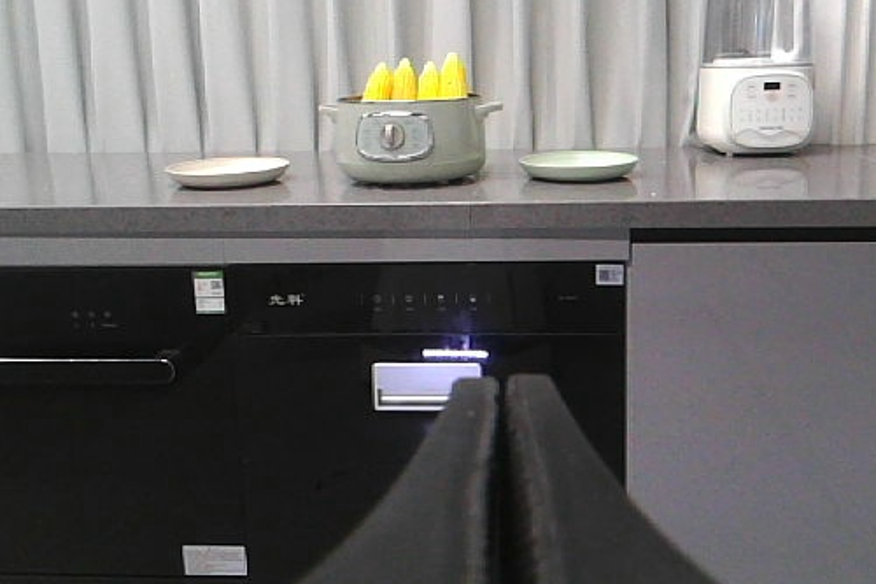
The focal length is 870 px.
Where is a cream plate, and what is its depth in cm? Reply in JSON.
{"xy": [214, 172], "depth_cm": 149.4}
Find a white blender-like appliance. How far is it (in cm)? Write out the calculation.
Pixel: (755, 74)
Endpoints: (704, 53), (812, 54)
Size in pixels = sqrt((812 - 704)**2 + (54 - 53)**2) = 108 px
Actual size ~ 20.9 cm
Depth = focal length * actual size / size in pixels = 870 * 20.9 / 108 = 168.4 cm
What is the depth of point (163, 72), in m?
1.85
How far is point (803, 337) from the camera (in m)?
1.23
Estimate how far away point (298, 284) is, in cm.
126.6
